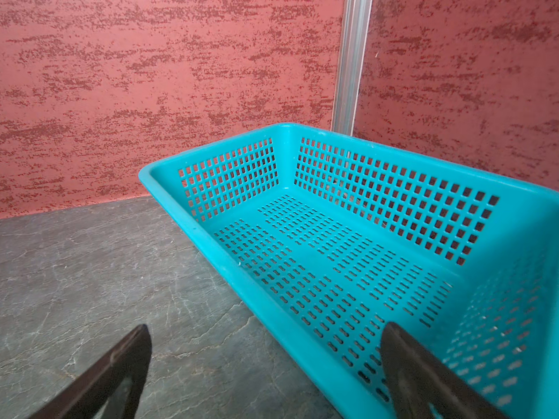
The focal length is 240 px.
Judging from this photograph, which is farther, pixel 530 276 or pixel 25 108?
pixel 25 108

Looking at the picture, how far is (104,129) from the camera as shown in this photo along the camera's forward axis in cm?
36.8

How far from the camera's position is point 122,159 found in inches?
15.76

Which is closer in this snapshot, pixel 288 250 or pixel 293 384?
pixel 293 384

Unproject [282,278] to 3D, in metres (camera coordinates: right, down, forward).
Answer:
(0.002, 0.074, 0.272)

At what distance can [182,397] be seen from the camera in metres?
0.183

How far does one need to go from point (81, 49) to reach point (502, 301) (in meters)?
0.547

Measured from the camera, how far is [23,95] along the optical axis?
31.7 centimetres

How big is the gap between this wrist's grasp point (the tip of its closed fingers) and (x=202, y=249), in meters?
0.088

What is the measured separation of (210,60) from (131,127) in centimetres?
17.0

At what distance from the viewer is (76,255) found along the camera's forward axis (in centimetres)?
30.1

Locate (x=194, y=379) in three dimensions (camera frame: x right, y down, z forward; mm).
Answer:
(-71, 132, 193)

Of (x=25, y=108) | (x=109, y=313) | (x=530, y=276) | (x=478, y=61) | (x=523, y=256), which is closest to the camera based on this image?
(x=530, y=276)

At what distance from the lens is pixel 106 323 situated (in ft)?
0.747

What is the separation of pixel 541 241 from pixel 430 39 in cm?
24.7

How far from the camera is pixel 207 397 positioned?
0.184 metres

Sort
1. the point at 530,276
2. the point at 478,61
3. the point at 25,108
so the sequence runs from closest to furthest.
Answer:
the point at 530,276, the point at 478,61, the point at 25,108

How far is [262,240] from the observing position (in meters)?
0.322

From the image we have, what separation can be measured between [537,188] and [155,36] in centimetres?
47.8

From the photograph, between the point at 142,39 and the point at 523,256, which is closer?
the point at 523,256

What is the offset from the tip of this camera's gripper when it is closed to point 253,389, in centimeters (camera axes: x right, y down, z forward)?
(-1.3, 8.6, 9.4)

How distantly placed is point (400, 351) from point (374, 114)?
1.348 feet

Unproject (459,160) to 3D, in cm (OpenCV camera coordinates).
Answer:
(21.4, -5.5, 29.7)

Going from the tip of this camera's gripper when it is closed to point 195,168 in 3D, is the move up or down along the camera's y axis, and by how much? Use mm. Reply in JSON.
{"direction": "up", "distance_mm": 101}

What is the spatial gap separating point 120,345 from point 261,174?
1.071 ft

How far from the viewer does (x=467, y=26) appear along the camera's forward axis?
266 millimetres

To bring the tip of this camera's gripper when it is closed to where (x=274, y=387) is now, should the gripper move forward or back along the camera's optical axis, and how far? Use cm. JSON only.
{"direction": "forward", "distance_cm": 9.6}
